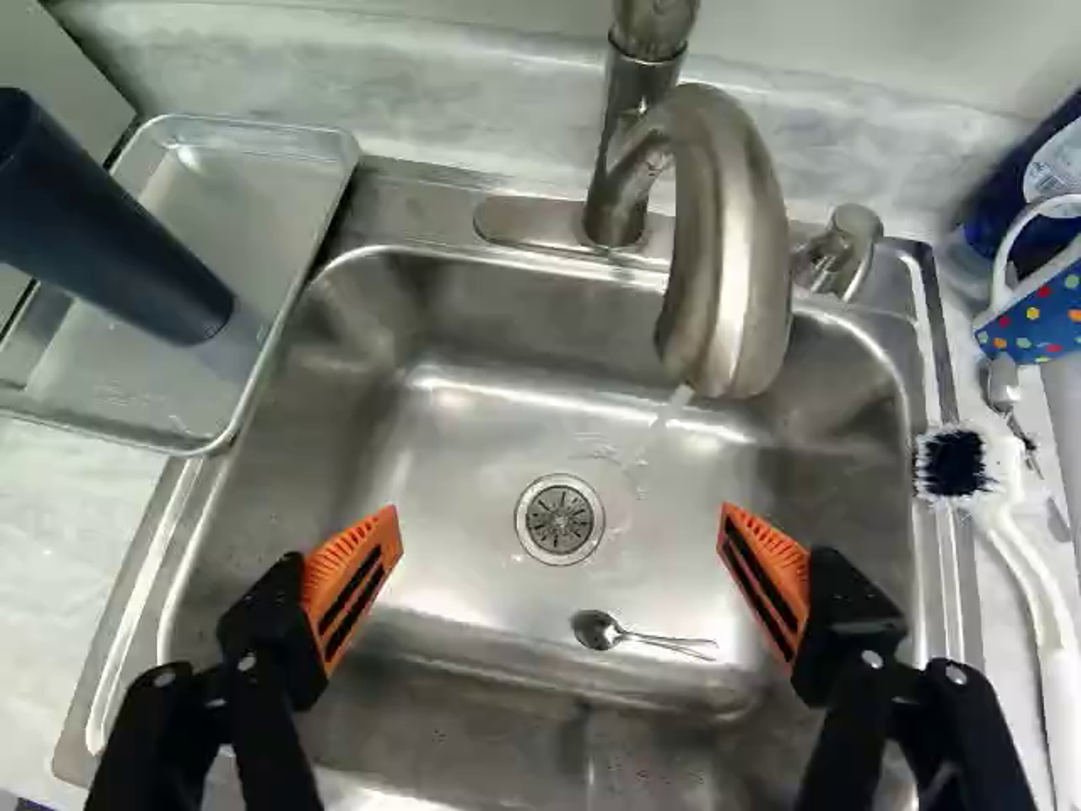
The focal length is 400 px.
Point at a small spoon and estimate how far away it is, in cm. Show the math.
Pixel: (642, 636)
Edges: (571, 624), (712, 660)
Span in pixels = sqrt((712 - 571)^2 + (660 - 624)^2) = 146 px
True span ≈ 16.3 cm
Depth = focal length * true span / span in pixels = 400 * 16.3 / 146 = 44.7 cm
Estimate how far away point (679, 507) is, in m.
0.512
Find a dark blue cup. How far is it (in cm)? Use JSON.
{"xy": [107, 228], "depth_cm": 24.1}
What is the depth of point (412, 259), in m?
0.389
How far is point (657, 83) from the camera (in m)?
0.239
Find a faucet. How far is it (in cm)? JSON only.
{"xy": [730, 254], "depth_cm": 14.4}
